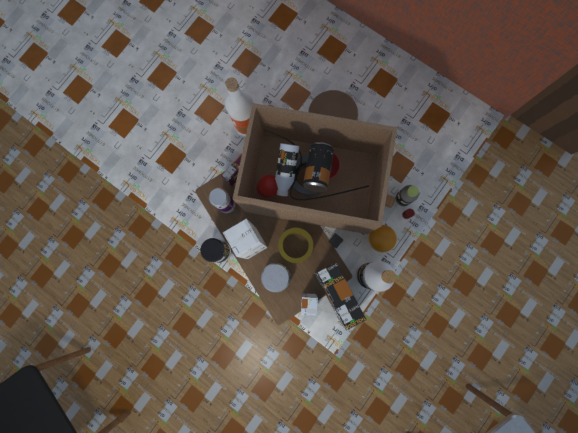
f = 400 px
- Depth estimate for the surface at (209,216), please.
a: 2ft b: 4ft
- b
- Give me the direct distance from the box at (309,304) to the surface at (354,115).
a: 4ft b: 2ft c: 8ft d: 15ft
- b
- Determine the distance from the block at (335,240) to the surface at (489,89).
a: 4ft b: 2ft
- b
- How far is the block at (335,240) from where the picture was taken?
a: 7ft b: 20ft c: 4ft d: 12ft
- c
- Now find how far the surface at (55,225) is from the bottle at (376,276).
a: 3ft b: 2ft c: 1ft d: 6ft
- d
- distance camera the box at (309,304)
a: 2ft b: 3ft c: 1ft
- b
